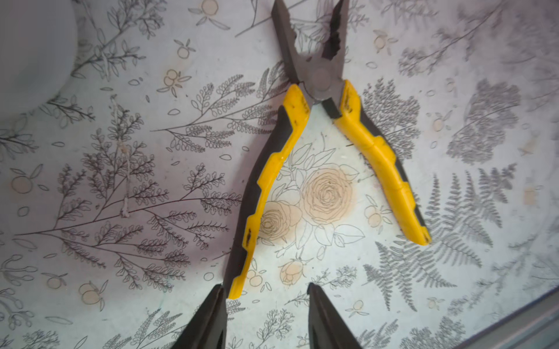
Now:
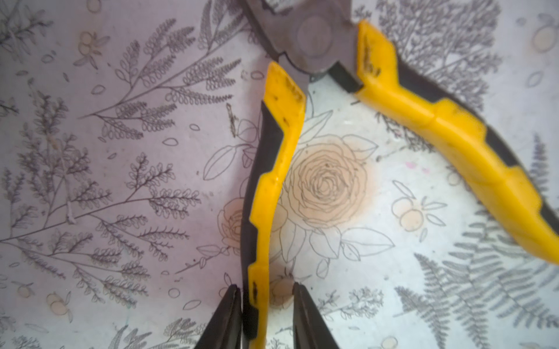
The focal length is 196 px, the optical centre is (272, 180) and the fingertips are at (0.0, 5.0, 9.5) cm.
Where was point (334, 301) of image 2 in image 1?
[326, 276]
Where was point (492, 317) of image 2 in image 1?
[414, 282]
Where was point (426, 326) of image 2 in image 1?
[380, 291]
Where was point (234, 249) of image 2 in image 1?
[262, 239]
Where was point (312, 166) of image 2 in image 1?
[320, 182]
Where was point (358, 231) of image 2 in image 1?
[344, 227]
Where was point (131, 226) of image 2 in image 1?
[181, 221]
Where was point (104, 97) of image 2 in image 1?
[178, 118]
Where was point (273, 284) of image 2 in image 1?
[287, 266]
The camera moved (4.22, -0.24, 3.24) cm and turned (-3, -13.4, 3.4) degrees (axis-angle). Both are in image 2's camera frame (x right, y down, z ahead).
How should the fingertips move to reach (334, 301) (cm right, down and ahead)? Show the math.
Same point in image 1: (326, 276)
Lens distortion: small
Corrected for the turn = (326, 276) rotated by (3, 13.4, -3.4) degrees = (384, 268)
Parallax in x = 384 − 334 = 50 px
Pixels from centre = 384 − 272 = 112 px
Depth = (focal length × move right − pixels from centre × move ahead) ÷ parallax = (196 × 4.22 − 112 × 3.24) ÷ 50 = (827.12 − 362.88) ÷ 50 = 464.24 ÷ 50 = 9.3 cm
Right of the camera ≈ 2.9 cm
Down from the camera ≈ 5.4 cm
From the fingertips = (right, down, depth) − fingertips = (2.9, 5.4, 9.3) − (0.0, 5.0, 9.5) = (2.9, 0.4, -0.2) cm
Would the fingertips close on that exact spot? maybe
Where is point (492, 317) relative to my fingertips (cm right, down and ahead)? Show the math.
Same point in image 1: (414, 282)
Lens distortion: small
Corrected for the turn = (414, 282) rotated by (3, 13.4, -3.4) degrees = (502, 280)
Parallax in y = 280 − 317 = -37 px
Pixels from centre = 280 − 180 = 100 px
Depth = (focal length × move down − pixels from centre × move ahead) ÷ parallax = (196 × (-0.24) − 100 × 3.24) ÷ (-37) = (-47.04 − 324) ÷ (-37) = -371.04 ÷ (-37) = 10.0 cm
Right of the camera ≈ 11.3 cm
Down from the camera ≈ 6.5 cm
From the fingertips = (right, down, depth) − fingertips = (11.3, 6.5, 10.0) − (0.0, 5.0, 9.5) = (11.3, 1.5, 0.5) cm
Would the fingertips close on that exact spot? no
